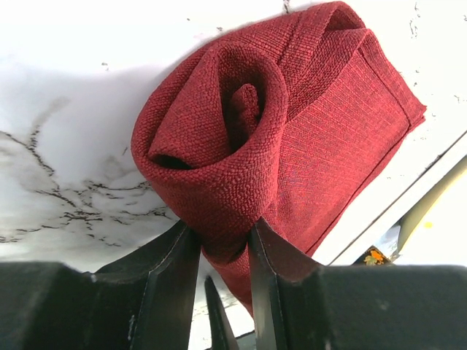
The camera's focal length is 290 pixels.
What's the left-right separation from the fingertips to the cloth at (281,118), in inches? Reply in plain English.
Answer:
To be in line with the cloth at (281,118), the fingertips should slide 0.9 in to the right.
